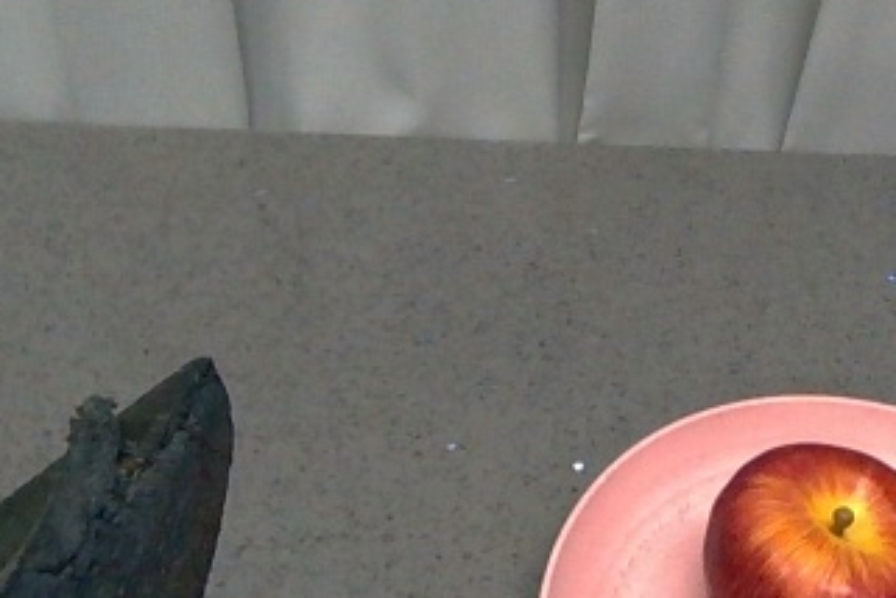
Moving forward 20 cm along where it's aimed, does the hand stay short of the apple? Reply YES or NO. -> NO
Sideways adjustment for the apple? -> Right: 6.5 cm
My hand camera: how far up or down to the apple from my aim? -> Down: 20.0 cm
